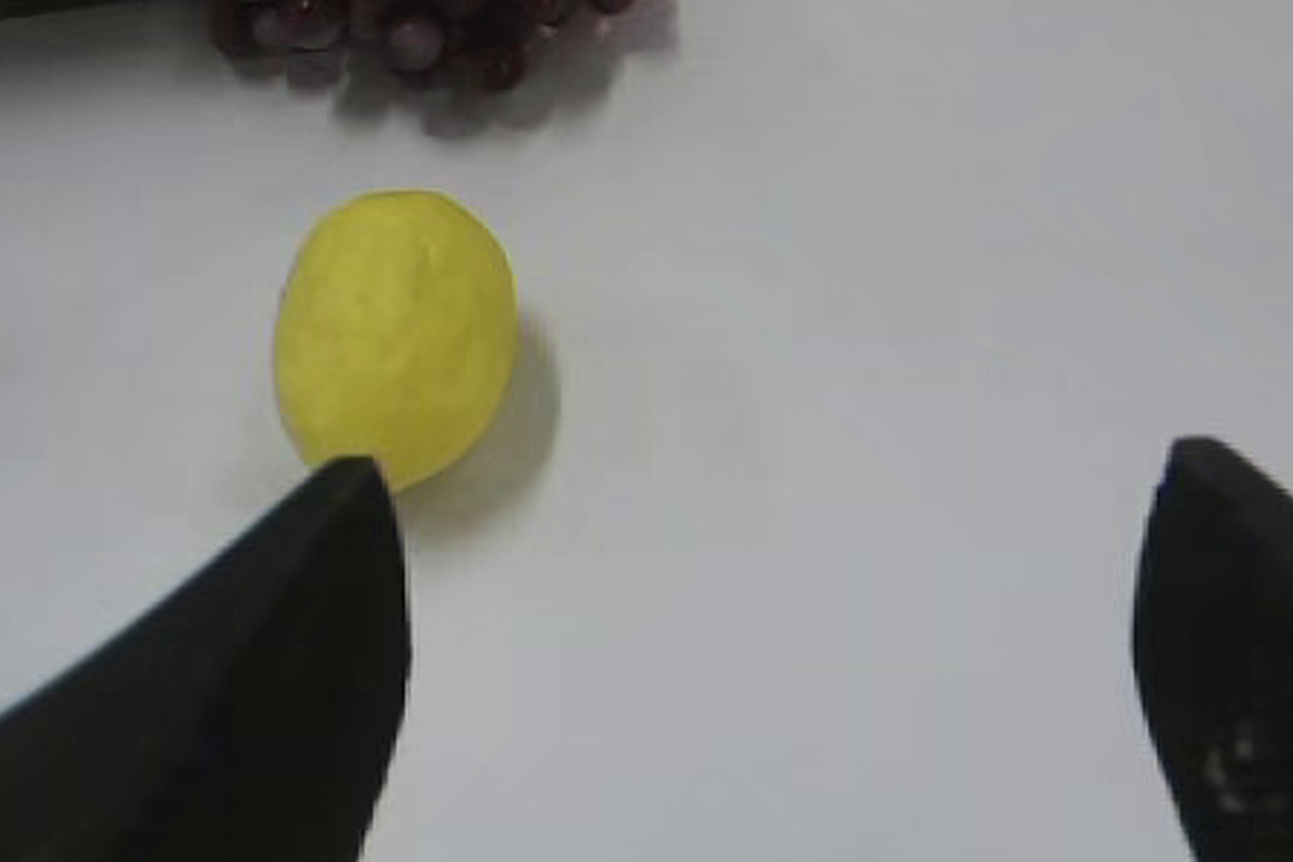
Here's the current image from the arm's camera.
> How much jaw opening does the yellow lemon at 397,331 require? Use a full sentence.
The physical width of the yellow lemon at 397,331 comes out to 57mm.
